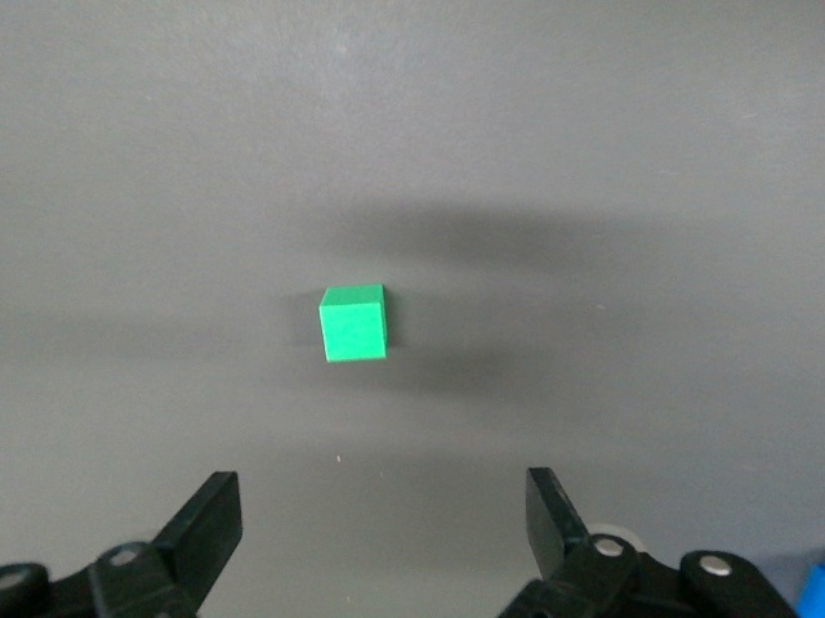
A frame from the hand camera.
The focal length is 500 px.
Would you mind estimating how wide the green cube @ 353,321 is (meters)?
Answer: approx. 0.037 m
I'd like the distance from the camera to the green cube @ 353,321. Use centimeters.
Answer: approx. 28.8 cm
